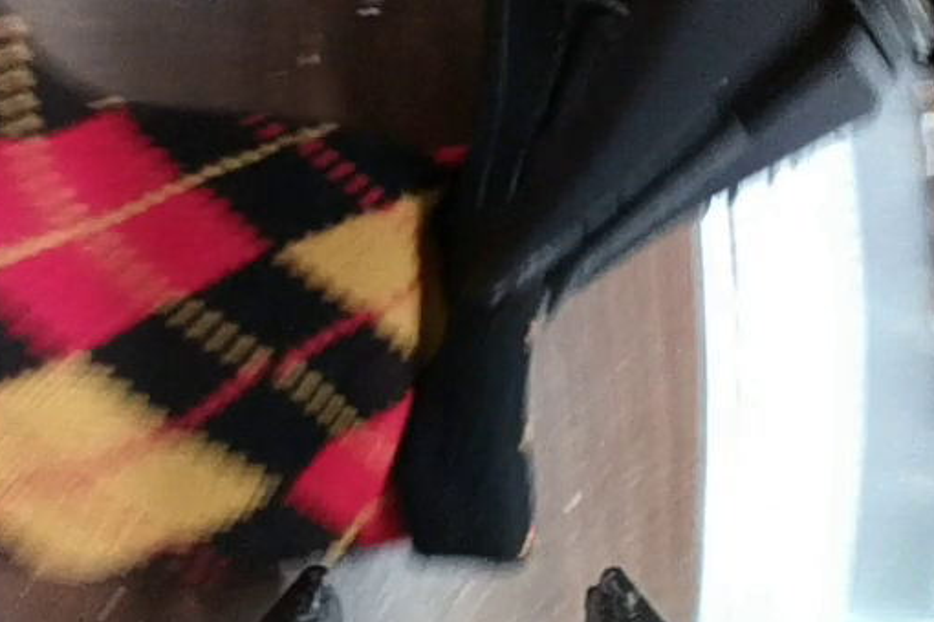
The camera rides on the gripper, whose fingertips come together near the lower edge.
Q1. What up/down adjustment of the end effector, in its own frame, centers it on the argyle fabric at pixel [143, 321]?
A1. up 4.6 centimetres

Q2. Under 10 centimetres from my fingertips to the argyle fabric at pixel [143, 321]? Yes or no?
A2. yes

